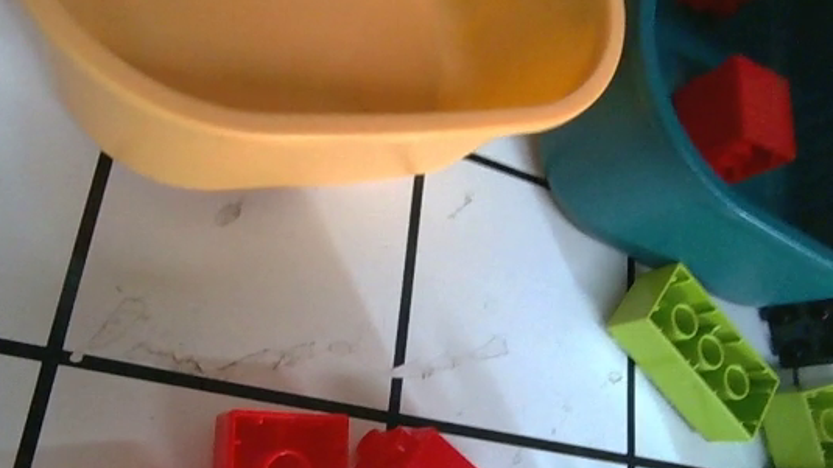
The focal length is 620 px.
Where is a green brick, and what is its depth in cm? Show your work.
Pixel: (667, 325)
Edges: (633, 285), (759, 428)
Span in pixels = √((759 - 633)² + (428 - 285)²) = 191 px
Actual span ≈ 6.9 cm
Depth = focal length · actual span / span in pixels = 620 · 6.9 / 191 = 22.4 cm
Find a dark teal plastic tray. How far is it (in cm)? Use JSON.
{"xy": [766, 240], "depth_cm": 18.9}
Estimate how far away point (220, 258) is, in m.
0.18
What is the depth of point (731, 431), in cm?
22.5
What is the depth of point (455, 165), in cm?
22.4
